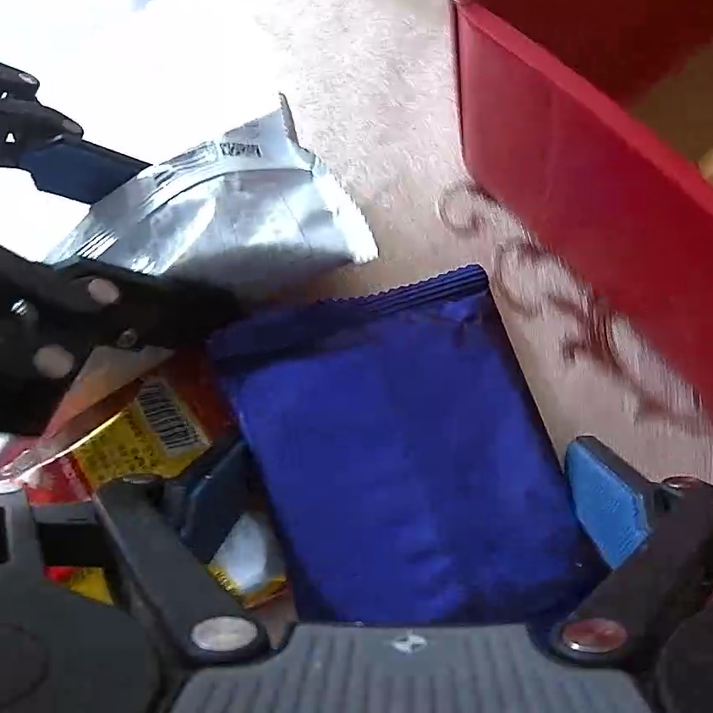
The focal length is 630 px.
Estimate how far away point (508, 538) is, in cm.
12.1
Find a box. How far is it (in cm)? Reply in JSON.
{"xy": [569, 36], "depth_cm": 16.0}
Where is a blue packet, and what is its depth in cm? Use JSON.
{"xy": [391, 422], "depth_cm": 13.3}
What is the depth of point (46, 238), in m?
0.196
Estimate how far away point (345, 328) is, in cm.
14.3
